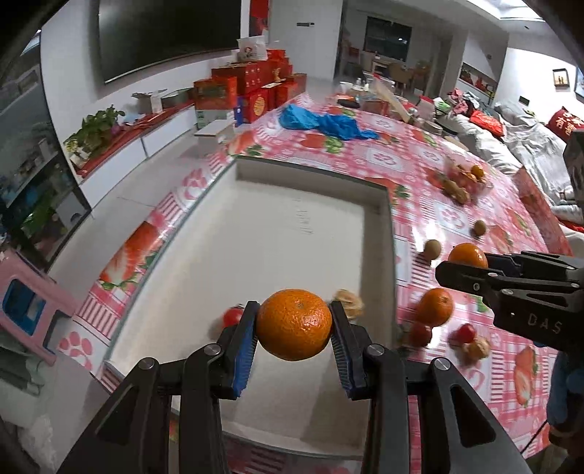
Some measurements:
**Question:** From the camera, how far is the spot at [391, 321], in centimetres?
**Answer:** Approximately 16.5 cm.

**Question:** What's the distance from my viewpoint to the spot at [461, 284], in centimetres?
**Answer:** Approximately 11.4 cm.

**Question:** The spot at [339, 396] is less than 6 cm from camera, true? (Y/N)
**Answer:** N.

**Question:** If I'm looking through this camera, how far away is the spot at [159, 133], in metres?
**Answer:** Approximately 1.272 m.

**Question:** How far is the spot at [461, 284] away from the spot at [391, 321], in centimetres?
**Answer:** Approximately 6.8 cm.

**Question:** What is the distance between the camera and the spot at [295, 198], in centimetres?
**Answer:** Approximately 28.5 cm.

